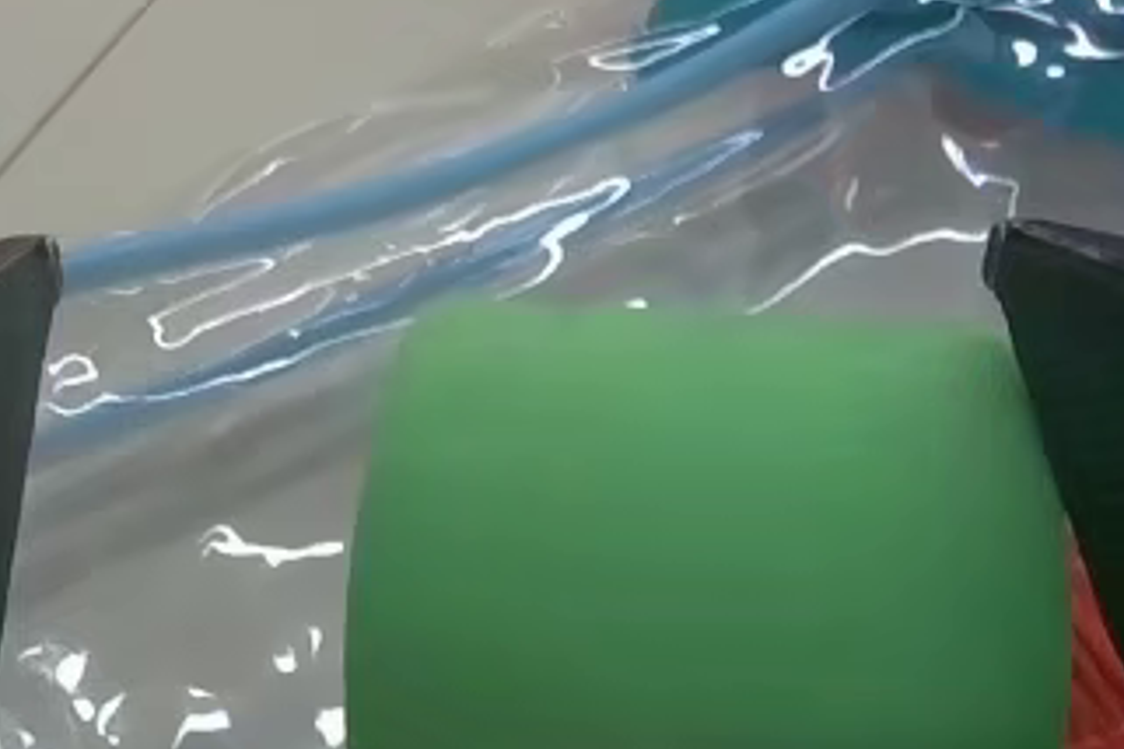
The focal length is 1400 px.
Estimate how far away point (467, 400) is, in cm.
10.1
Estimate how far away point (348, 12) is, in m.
0.234
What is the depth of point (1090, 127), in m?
0.168
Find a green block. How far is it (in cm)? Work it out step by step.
Location: (705, 614)
Endpoints: (348, 586), (1064, 626)
Span in pixels = √((1064 − 348)² + (626 − 586)²) = 717 px
Actual span ≈ 4.6 cm
Depth = focal length × actual span ÷ span in pixels = 1400 × 4.6 ÷ 717 = 9.0 cm
